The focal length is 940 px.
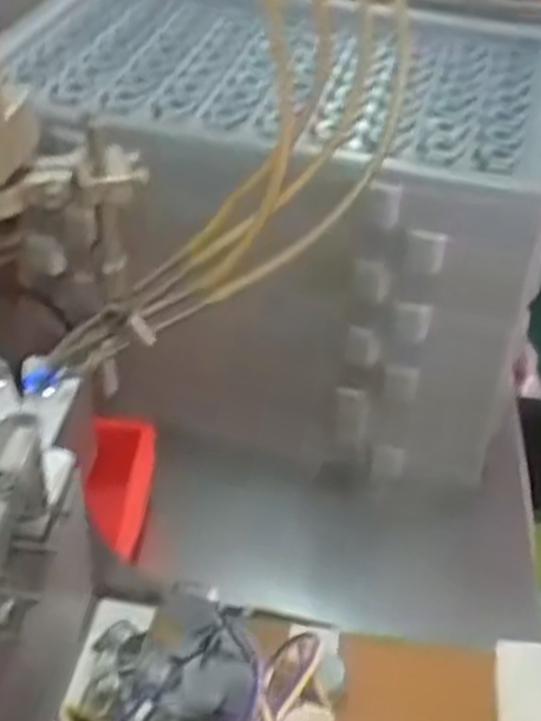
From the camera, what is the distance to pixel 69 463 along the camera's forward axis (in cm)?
46.2

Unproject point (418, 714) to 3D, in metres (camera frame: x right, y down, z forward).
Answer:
(0.085, 0.203, 0.514)

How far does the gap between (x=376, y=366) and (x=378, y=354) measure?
0.035 feet

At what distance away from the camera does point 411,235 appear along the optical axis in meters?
0.583

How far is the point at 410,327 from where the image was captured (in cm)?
62.7

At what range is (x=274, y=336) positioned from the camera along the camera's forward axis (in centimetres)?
66.3

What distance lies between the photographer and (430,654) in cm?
52.5

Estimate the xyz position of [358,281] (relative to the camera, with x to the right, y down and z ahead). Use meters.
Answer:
(0.057, -0.049, 0.614)

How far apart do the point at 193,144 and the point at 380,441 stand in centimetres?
24.9

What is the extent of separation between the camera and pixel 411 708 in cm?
51.4

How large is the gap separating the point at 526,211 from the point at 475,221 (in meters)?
0.031

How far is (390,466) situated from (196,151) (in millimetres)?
269

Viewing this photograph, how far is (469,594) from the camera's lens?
2.528ft

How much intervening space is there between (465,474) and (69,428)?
300 millimetres

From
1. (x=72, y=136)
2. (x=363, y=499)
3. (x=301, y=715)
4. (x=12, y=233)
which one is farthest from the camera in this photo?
(x=363, y=499)

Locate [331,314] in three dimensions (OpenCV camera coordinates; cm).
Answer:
(4.1, -2.9, 63.7)

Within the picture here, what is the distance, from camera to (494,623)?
0.779 m

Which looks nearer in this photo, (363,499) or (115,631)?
(115,631)

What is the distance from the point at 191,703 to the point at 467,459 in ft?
1.170

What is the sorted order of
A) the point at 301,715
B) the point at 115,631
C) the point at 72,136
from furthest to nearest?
the point at 72,136, the point at 115,631, the point at 301,715

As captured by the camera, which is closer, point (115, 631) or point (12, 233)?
point (12, 233)

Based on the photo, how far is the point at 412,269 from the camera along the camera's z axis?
1.962 ft

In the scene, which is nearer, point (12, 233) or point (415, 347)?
point (12, 233)
